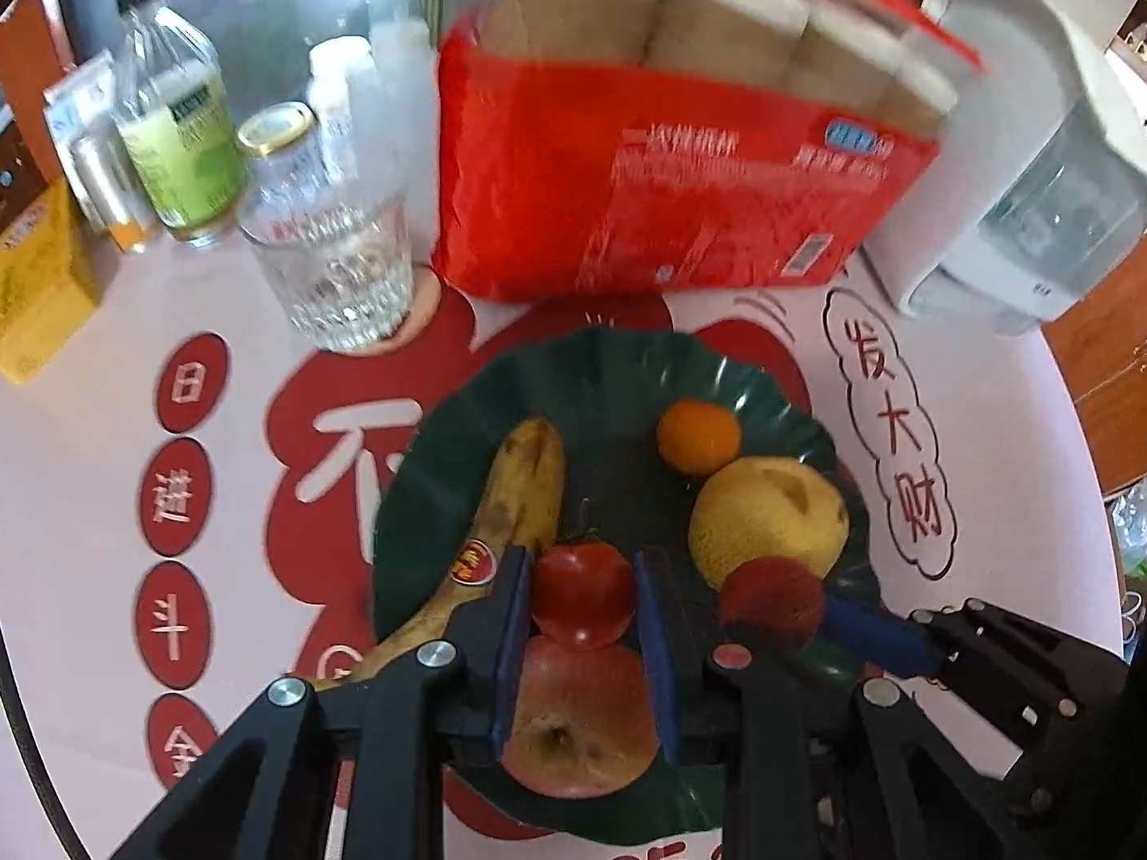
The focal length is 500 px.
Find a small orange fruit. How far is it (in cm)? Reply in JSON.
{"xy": [696, 434], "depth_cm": 21.5}
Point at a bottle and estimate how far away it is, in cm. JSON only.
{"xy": [400, 44], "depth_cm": 18.6}
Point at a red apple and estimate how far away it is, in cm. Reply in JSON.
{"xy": [584, 736], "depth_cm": 13.8}
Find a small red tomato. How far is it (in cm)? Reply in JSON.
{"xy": [584, 587], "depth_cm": 11.4}
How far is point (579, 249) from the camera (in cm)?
22.7
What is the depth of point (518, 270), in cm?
23.5
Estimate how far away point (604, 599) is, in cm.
11.4
